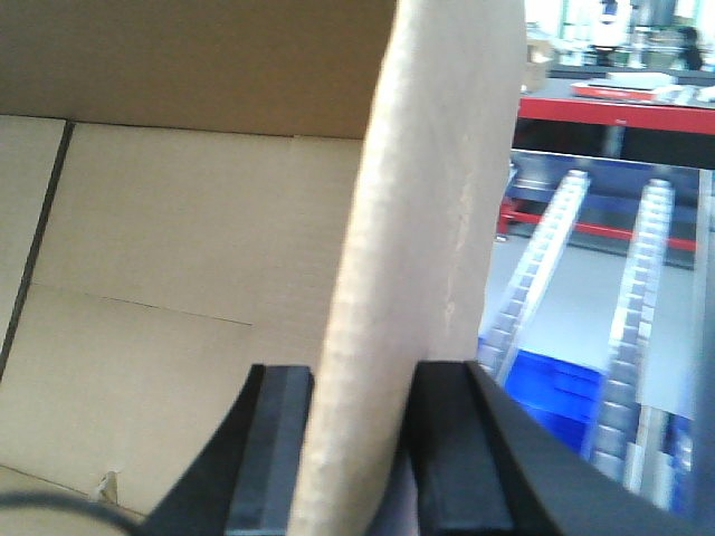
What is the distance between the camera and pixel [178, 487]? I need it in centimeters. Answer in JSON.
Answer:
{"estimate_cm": 7.6}
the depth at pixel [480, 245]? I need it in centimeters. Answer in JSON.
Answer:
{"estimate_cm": 19.1}
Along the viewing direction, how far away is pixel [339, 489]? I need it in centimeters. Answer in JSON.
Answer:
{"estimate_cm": 7.1}
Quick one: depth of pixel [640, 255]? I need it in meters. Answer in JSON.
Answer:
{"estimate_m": 0.833}
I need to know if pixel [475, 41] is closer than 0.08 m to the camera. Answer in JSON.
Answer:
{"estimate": false}
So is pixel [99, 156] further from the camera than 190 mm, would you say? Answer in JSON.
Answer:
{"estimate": true}
